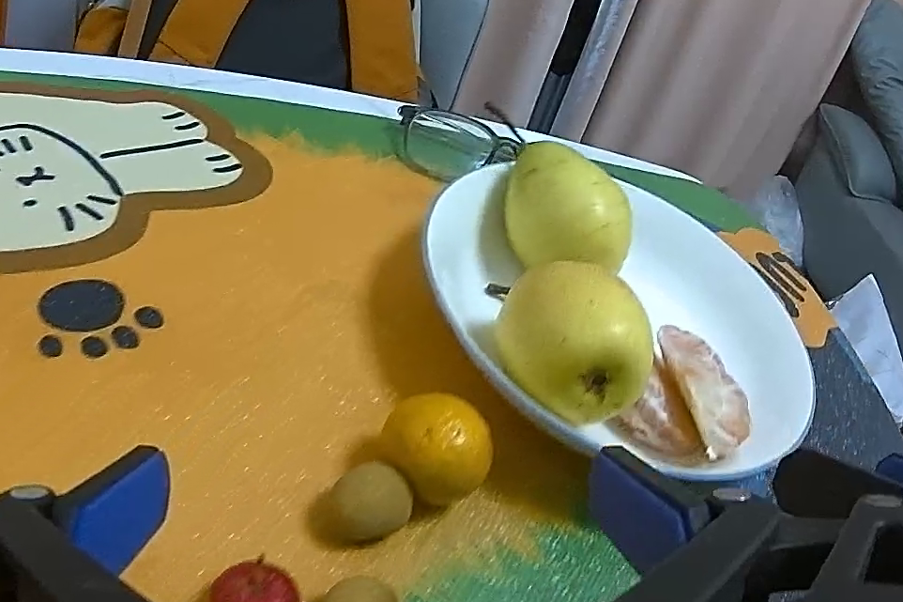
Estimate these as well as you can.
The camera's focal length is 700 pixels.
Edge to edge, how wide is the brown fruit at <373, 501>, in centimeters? 2.7
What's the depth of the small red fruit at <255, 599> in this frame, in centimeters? 18.4
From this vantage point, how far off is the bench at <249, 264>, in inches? 12.6
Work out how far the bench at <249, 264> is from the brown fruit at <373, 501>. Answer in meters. 0.141
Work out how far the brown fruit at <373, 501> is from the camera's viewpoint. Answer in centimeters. 21.9
